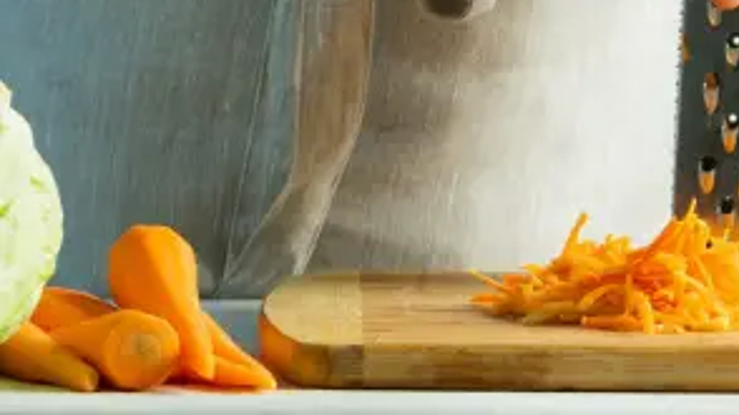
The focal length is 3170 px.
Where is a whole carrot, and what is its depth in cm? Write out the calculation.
Location: (162, 287)
Endpoints: (129, 230), (212, 376)
Size in the image = √((212 − 129)² + (376 − 230)²) = 168 px
Physical size ≈ 6.4 cm
Distance = focal length × physical size ÷ size in the image = 3170 × 6.4 ÷ 168 = 120.8 cm
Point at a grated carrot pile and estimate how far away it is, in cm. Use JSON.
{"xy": [679, 285], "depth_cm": 122.9}
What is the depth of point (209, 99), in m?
1.513
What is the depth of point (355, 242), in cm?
154.6
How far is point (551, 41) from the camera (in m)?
1.571
